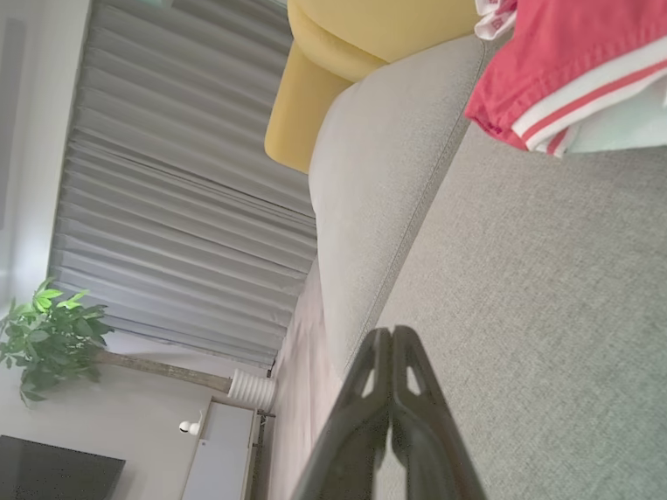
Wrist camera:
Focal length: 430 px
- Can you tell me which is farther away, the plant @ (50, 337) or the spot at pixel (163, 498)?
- Farther: the plant @ (50, 337)
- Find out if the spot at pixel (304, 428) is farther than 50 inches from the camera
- yes
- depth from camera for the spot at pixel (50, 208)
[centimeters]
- Depth: 365.2 centimeters.
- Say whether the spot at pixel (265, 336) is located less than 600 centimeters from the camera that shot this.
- yes
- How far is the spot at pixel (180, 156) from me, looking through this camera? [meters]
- I'd estimate 3.615 meters.
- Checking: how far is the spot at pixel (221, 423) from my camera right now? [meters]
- Close to 2.891 meters.
